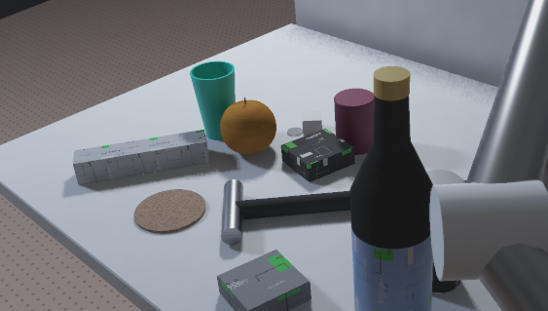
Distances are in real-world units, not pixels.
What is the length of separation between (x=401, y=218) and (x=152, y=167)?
1.753ft

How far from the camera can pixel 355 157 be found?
3.495ft

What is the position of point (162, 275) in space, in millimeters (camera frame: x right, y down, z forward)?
(-133, 142, 876)

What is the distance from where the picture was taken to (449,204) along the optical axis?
45.4 cm

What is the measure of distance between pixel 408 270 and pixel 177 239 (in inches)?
14.56

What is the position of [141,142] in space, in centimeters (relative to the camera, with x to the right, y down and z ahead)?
(-19.4, -1.9, 108.5)

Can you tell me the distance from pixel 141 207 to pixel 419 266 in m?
0.460

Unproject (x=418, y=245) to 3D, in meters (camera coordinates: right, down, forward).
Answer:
(0.127, 0.079, 0.645)

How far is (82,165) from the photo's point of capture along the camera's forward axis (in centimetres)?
105.2

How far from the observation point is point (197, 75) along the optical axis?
3.704 ft

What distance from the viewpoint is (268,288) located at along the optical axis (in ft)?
2.620

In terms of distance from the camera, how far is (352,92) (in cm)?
106.8

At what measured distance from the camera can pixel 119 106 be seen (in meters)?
1.277

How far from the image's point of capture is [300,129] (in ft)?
3.767

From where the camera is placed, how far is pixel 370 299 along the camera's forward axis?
2.243 feet
